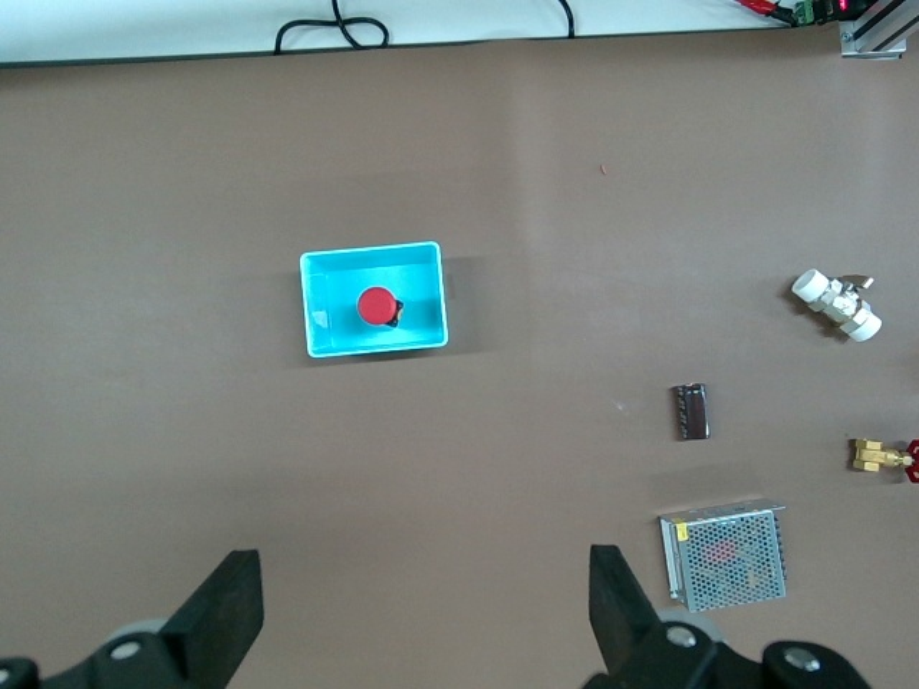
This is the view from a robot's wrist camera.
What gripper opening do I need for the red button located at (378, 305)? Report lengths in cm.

Something like 4.4 cm.

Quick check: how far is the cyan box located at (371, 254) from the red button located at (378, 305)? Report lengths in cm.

It's about 6.5 cm.

